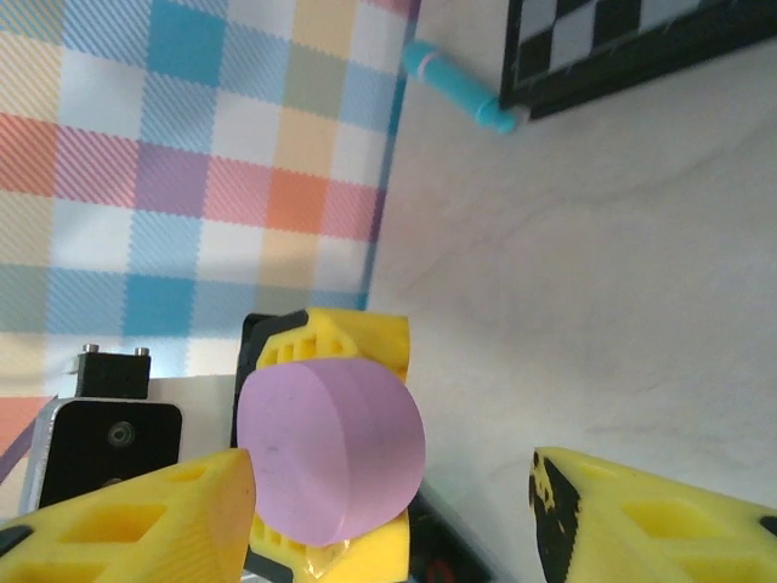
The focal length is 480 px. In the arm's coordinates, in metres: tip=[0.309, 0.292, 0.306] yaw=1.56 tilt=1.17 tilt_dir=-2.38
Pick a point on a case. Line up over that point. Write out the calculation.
Case: at (330, 450)
Spot straight below the gripper: (390, 473)
Gap right in the image ≈ -0.007 m
Gap up in the image ≈ 0.005 m
Image right, in the arm's axes = (cos(yaw), sin(yaw)) = (cos(1.56), sin(1.56)) = (0.011, 1.000)
Image up, in the arm's axes = (-sin(yaw), cos(yaw)) = (-1.000, 0.011)
Move = gap right × image right + gap up × image up = -0.007 × (0.011, 1.000) + 0.005 × (-1.000, 0.011) = (-0.005, -0.007) m
Target = tip + move = (0.309, 0.292) + (-0.005, -0.007) = (0.304, 0.285) m
Length of the move = √((-0.005)² + (-0.007)²) = 0.009 m
Lined up before the move (within 0.02 m)? 0.009 < 0.02, so yes
